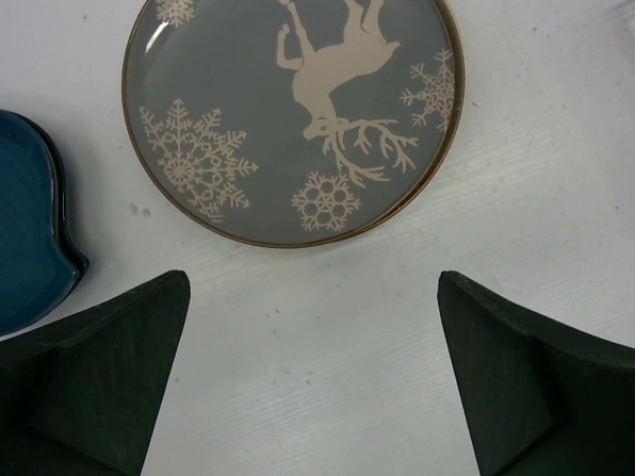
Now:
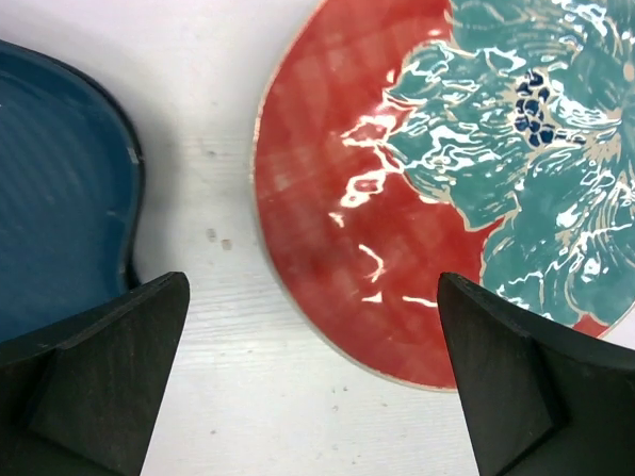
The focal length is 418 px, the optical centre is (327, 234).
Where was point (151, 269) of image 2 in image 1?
[98, 247]
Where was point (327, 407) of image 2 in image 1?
[267, 332]
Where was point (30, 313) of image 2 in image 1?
[3, 292]
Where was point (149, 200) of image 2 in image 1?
[84, 196]
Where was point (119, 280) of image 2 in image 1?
[55, 243]
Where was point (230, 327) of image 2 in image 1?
hidden
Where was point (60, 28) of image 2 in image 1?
[2, 97]
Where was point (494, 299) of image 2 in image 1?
on the gripper
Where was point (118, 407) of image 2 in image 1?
on the gripper
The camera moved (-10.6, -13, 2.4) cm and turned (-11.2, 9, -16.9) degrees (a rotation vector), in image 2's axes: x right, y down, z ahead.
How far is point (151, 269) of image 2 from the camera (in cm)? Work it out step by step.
Same point in image 1: (98, 247)
Lens distortion: small
Corrected for the turn = (98, 247) rotated by (11.2, -9, 16.9) degrees = (16, 75)
Disparity in y = 75 − 269 = -194 px
Pixels from centre = 75 − 234 = -159 px
Depth = (focal length × move down − pixels from centre × move ahead) / disparity = (418 × (-13) − (-159) × 2.4) / (-194) = (-5434 − (-381.6)) / (-194) = -5052.4 / (-194) = 26.0 cm
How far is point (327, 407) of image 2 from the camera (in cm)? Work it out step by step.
Same point in image 1: (267, 332)
Lens distortion: small
Corrected for the turn = (267, 332) rotated by (11.2, -9, 16.9) degrees = (186, 220)
Disparity in y = 220 − 407 = -187 px
Pixels from centre = 220 − 234 = -14 px
Depth = (focal length × move down − pixels from centre × move ahead) / disparity = (418 × (-13) − (-14) × 2.4) / (-187) = (-5434 − (-33.6)) / (-187) = -5400.4 / (-187) = 28.9 cm
